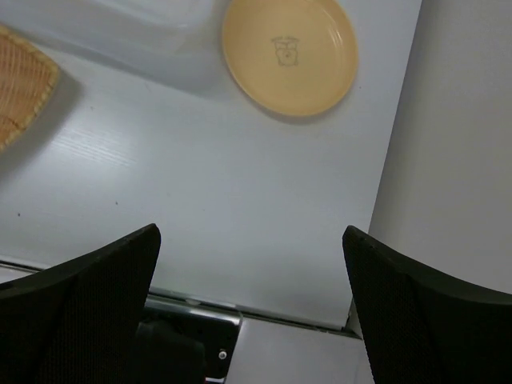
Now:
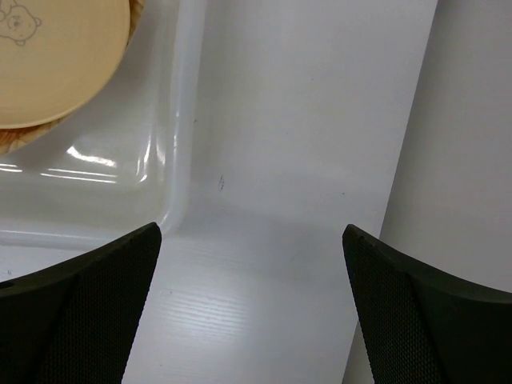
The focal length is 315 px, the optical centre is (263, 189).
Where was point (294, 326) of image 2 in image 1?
[321, 195]
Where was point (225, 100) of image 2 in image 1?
out of view
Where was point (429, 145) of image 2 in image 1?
[437, 50]
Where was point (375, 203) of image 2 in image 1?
[392, 98]
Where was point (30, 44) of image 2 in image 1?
out of view
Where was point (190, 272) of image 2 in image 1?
[234, 130]
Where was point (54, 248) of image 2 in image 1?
[129, 91]
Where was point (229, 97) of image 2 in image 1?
out of view
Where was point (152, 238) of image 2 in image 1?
on the gripper
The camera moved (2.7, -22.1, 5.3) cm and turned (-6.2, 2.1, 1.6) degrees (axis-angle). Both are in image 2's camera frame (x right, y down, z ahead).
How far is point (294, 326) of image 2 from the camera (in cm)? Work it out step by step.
Same point in image 1: (321, 195)
Lens distortion: small
With the camera's turn undone = (321, 195) rotated by (6.2, -2.1, -1.6) degrees = (309, 159)
Disparity in y = 159 − 326 = -167 px
Pixels from centre = 159 − 189 = -30 px
Depth = (focal length × move down − pixels from centre × move ahead) / disparity = (315 × (-22.1) − (-30) × 5.3) / (-167) = (-6961.5 − (-159)) / (-167) = -6802.5 / (-167) = 40.7 cm
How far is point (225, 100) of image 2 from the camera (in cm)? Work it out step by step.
Same point in image 1: out of view, so can't triangulate
Depth by eye ≈ 35.8 cm
